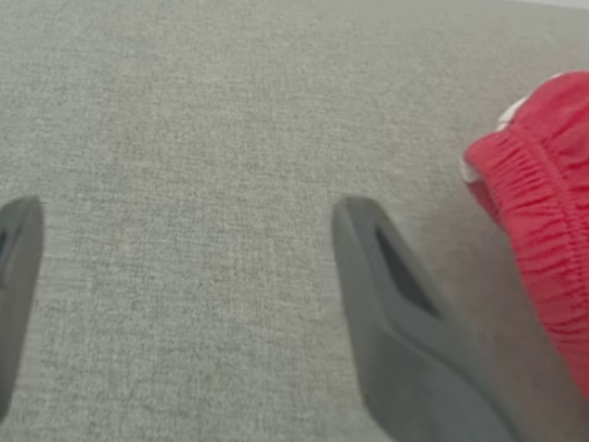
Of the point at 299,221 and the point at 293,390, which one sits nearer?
the point at 293,390

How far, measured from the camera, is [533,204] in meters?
0.206

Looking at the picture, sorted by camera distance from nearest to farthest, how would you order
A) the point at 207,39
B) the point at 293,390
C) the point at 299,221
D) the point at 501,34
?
the point at 293,390, the point at 299,221, the point at 207,39, the point at 501,34

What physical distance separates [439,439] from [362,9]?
0.371 meters

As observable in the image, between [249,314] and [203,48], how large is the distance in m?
0.163

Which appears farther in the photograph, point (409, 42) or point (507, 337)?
point (409, 42)

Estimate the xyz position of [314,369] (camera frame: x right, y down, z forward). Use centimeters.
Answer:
(0.5, 4.3, 21.4)

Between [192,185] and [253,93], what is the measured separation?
71 millimetres

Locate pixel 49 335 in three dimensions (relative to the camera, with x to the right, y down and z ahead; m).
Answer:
(-0.070, 0.033, 0.201)

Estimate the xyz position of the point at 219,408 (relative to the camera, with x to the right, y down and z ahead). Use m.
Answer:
(-0.021, 0.052, 0.198)

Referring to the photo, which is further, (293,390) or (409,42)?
(409,42)

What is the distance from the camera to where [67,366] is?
0.196m

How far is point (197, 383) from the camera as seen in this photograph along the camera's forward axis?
7.96 inches

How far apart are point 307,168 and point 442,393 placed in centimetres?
20.0

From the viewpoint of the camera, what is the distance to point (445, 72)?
0.363 meters

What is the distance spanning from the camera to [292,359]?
0.214 metres

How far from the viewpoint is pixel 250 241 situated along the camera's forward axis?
244mm

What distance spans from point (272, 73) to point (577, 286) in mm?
178

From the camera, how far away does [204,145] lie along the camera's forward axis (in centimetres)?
27.5

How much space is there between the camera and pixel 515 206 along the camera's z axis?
0.209 metres

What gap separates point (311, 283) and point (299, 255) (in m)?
0.012

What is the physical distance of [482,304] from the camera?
0.802 ft

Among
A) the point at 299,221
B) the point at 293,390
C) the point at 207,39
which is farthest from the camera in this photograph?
the point at 207,39
